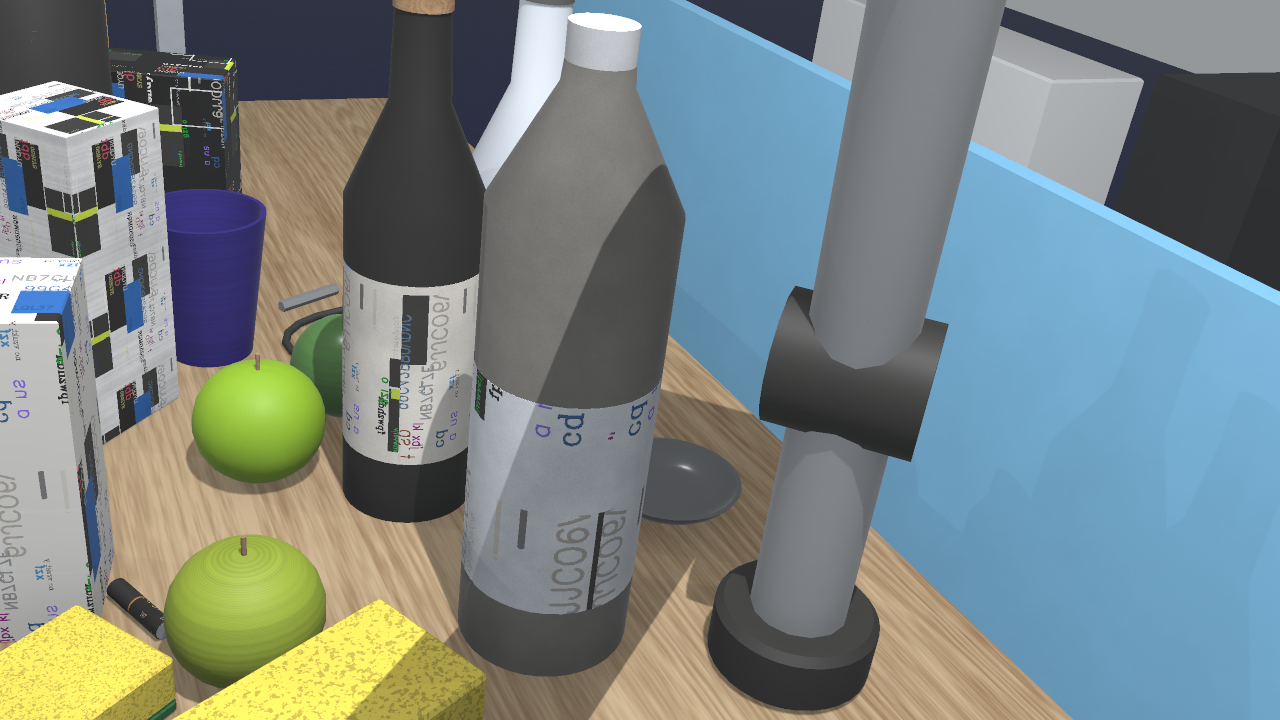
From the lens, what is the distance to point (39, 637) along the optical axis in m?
0.524

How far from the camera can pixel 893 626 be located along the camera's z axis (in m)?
0.651

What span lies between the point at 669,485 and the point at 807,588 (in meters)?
0.185

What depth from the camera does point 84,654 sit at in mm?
518

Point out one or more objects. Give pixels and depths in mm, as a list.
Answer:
- bowl (688, 483): 743 mm
- box (101, 217): 657 mm

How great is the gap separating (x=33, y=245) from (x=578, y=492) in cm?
35.7

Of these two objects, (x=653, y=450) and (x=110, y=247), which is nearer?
(x=110, y=247)

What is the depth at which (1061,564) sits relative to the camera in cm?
85.0

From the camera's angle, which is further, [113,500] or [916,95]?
[113,500]

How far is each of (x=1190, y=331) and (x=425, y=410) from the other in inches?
18.46

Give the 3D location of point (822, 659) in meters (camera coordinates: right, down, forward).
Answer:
(0.088, 0.144, 0.569)

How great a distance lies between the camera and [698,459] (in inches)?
29.72

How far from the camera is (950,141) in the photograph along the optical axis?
17.51 inches

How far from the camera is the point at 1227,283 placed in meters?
0.706

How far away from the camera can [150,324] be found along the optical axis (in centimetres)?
72.0

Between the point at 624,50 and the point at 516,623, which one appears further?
the point at 516,623

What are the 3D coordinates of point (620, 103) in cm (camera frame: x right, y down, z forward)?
(-0.8, -10.4, 47.8)

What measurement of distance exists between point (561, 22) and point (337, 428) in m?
0.300
